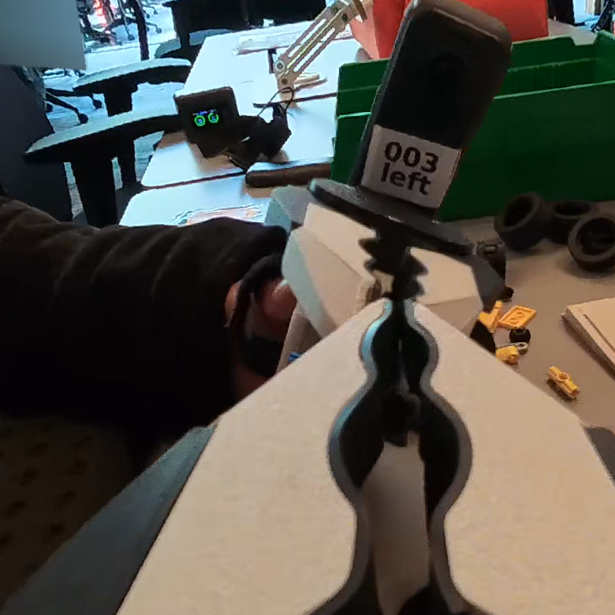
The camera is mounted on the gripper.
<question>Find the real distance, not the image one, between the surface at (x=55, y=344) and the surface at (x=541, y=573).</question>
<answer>33.8 centimetres</answer>
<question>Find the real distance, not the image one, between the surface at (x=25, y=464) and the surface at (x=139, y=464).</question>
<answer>5.4 centimetres</answer>
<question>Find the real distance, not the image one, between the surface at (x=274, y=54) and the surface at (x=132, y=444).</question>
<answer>126.9 centimetres</answer>
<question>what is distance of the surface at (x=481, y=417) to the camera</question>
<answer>9.3 centimetres</answer>
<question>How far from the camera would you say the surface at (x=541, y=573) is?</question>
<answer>6.7 centimetres</answer>
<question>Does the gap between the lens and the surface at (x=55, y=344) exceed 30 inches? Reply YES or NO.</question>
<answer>NO</answer>
